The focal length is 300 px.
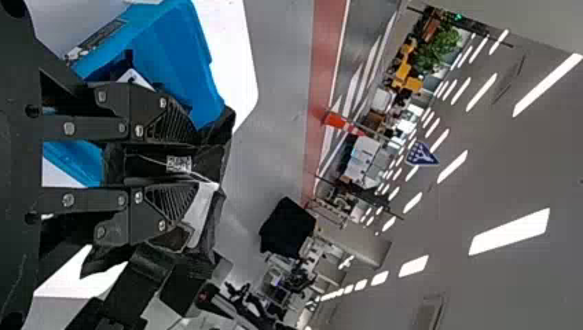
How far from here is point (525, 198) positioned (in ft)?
10.386

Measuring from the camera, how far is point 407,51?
8805mm

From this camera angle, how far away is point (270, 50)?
239.0 cm

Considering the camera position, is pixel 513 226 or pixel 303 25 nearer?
pixel 303 25

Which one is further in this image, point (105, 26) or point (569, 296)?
point (569, 296)

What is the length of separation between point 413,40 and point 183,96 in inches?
386.36

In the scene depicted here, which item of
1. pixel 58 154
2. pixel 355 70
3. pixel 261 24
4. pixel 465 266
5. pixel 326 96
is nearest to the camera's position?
pixel 58 154

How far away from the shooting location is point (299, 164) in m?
5.059

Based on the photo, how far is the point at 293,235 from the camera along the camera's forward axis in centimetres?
472.2

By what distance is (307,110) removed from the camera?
4.032 m

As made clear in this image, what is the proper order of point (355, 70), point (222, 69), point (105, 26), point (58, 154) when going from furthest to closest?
point (355, 70), point (222, 69), point (105, 26), point (58, 154)

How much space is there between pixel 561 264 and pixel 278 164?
3.008m

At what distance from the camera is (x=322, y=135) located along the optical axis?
5.511 meters

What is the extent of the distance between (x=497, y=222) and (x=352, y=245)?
4443 millimetres

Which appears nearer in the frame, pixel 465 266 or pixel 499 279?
pixel 499 279

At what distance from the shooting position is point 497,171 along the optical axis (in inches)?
160.04

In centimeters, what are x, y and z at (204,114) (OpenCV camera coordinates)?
(-16.6, -9.3, 56.4)

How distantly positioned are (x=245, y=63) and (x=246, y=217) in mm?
3493

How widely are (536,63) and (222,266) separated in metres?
5.415

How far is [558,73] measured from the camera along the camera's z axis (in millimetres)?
3771

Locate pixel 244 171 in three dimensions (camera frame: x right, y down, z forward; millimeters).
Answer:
(-496, 76, 3103)

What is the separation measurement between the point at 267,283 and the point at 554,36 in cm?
623.7

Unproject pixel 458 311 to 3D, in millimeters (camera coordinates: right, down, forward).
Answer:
(1874, 1662, 3313)
